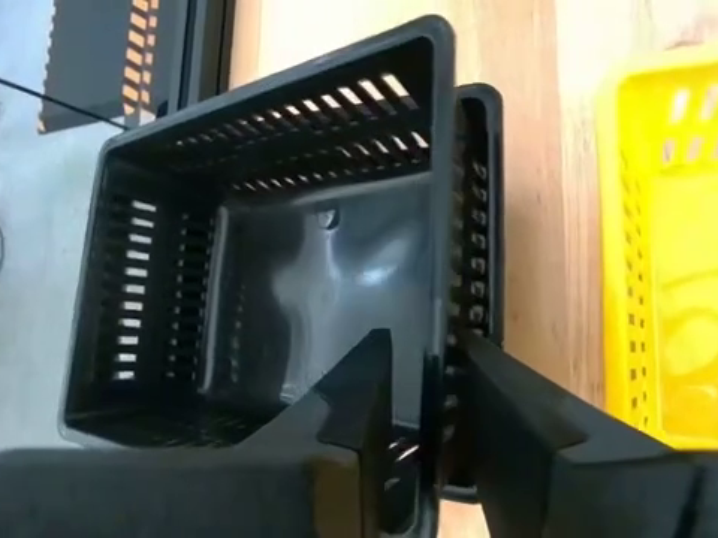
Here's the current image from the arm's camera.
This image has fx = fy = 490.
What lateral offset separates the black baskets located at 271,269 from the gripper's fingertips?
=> Left by 5.4 cm
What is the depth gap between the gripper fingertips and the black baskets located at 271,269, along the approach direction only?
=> 8.9 cm
